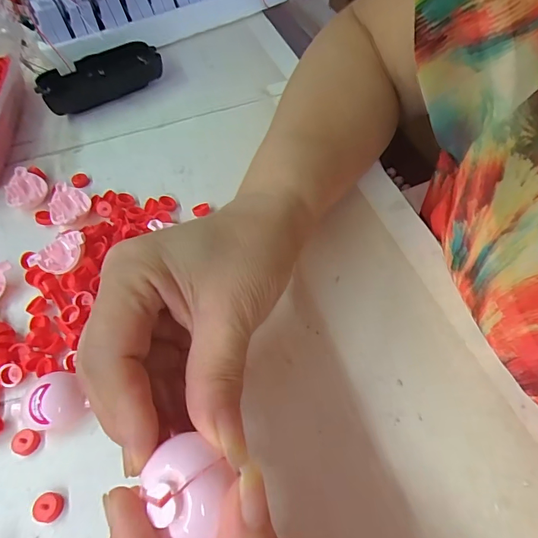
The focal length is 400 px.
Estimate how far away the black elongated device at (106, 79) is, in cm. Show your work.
Endpoints: (43, 100), (160, 55)
Real span ≈ 12.0 cm
Span in pixels = √((160 − 43)² + (100 − 55)²) = 125 px
Distance from the camera = focal length × real span / span in pixels = 400 × 12.0 / 125 = 38.4 cm
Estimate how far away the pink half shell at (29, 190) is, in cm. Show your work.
Endpoints: (4, 188), (48, 188)
Real span ≈ 3.3 cm
Span in pixels = 48 − 4 = 44 px
Distance from the camera = focal length × real span / span in pixels = 400 × 3.3 / 44 = 30.0 cm
